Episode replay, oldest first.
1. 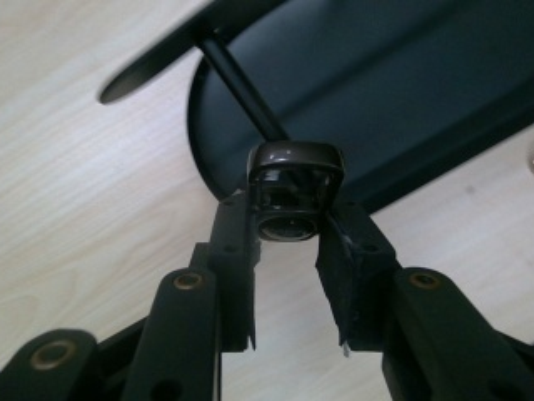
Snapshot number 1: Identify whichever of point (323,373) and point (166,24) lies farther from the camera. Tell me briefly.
Point (323,373).

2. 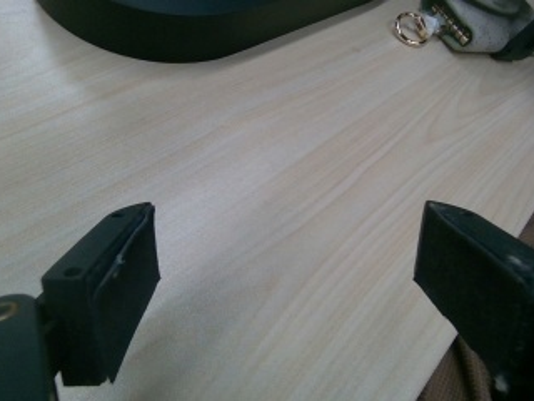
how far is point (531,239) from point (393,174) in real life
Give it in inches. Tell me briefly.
Straight line: 6.3 inches.

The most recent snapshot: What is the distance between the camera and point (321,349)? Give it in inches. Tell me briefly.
Point (321,349) sits about 5.6 inches away.

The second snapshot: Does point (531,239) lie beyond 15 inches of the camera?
no

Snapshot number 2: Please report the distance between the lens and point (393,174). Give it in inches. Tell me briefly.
The camera is 7.9 inches from point (393,174).

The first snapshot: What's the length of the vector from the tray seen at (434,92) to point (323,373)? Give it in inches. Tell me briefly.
Straight line: 9.4 inches.

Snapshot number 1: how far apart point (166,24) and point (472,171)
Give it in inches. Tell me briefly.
9.5 inches or so.

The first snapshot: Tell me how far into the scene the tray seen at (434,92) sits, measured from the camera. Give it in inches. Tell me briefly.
It's 10.0 inches away.

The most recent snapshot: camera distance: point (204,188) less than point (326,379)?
no

